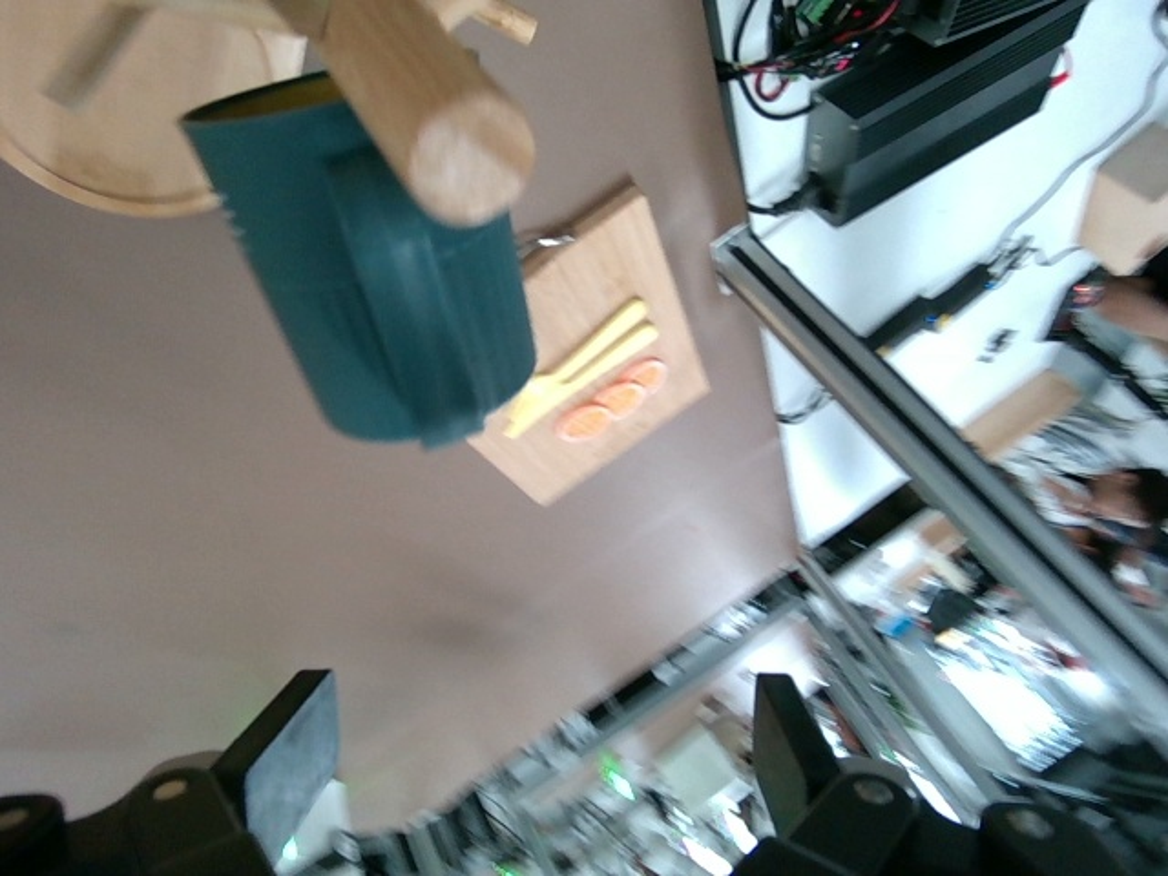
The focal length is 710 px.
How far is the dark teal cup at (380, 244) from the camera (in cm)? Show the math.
Physical size: about 8.4 cm
Edge pixels: (300, 79), (472, 432)
Size in pixels = sqrt((472 - 300)^2 + (432 - 79)^2) = 393 px
Depth = focal length * physical size / size in pixels = 710 * 8.4 / 393 = 15.2 cm
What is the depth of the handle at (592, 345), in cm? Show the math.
Physical size: about 10.4 cm
Edge pixels: (553, 378), (643, 303)
Size in pixels = sqrt((643 - 553)^2 + (378 - 303)^2) = 117 px
Depth = focal length * physical size / size in pixels = 710 * 10.4 / 117 = 63.1 cm
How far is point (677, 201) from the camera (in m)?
0.587
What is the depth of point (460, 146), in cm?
12.2
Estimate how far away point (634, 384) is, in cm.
72.4
